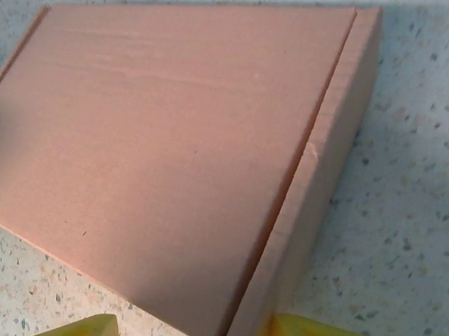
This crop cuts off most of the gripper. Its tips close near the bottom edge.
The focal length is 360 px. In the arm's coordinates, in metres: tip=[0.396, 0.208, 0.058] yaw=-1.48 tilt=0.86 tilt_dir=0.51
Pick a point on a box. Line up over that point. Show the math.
Box: at (163, 146)
Going straight down, the gripper lands at: (192, 331)
Offset right in the picture ≈ -0.007 m
Offset up in the picture ≈ 0.053 m
Picture right, in the arm's axes = (cos(yaw), sin(yaw)) = (cos(-1.48), sin(-1.48)) = (0.091, -0.996)
Picture up, in the arm's axes = (-sin(yaw), cos(yaw)) = (0.996, 0.091)
Move = offset right × picture right + offset up × picture up = -0.007 × (0.091, -0.996) + 0.053 × (0.996, 0.091) = (0.052, 0.012) m
Goal = tip + move = (0.396, 0.208) + (0.052, 0.012) = (0.448, 0.220) m
Distance to move = √(0.052² + 0.012²) = 0.053 m
Lined up before the move (within 0.02 m)? 0.053 ≥ 0.02, so no
